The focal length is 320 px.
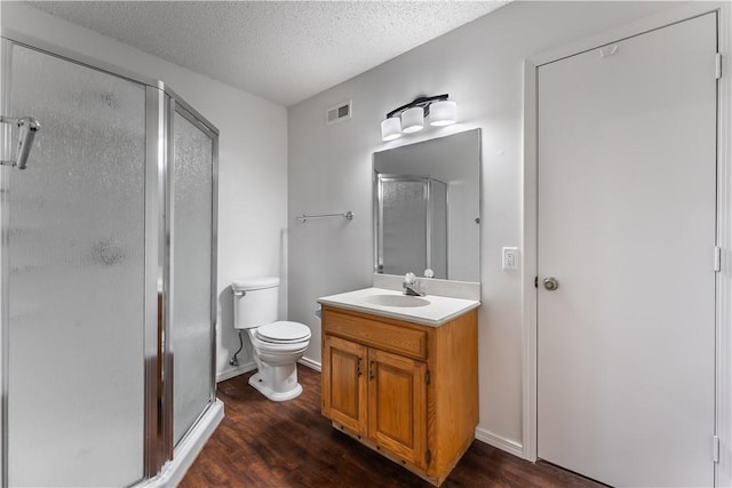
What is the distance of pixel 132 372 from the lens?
1428 mm

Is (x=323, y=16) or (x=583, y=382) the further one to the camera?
(x=323, y=16)

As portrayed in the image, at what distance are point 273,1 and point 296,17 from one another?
160 millimetres

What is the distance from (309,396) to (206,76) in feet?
8.61

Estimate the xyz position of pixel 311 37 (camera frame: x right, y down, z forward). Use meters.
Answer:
(-0.35, -1.32, 2.04)

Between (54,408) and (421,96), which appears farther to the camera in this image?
(421,96)

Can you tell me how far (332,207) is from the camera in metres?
2.71

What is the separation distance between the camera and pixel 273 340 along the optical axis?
7.28 feet

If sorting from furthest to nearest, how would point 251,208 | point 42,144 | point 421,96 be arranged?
point 251,208
point 421,96
point 42,144

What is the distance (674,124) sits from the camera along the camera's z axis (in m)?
1.33

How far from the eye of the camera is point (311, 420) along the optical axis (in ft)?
6.79

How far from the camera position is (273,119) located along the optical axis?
9.91ft

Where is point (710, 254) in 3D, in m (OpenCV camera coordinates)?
(1.36, 0.04, 1.27)

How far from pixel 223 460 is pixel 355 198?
1.84 metres

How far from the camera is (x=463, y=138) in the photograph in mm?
1919

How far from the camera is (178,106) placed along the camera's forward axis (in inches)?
65.2

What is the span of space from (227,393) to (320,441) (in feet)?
3.26

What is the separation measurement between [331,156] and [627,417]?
248 cm

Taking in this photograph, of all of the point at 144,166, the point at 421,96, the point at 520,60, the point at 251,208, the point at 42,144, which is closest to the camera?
the point at 42,144

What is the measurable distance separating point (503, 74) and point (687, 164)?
0.94 m

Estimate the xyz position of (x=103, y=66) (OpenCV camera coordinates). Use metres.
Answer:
(-1.07, -0.72, 1.31)

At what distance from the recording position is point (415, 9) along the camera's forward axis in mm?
1786

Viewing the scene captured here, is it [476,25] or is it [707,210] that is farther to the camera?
[476,25]
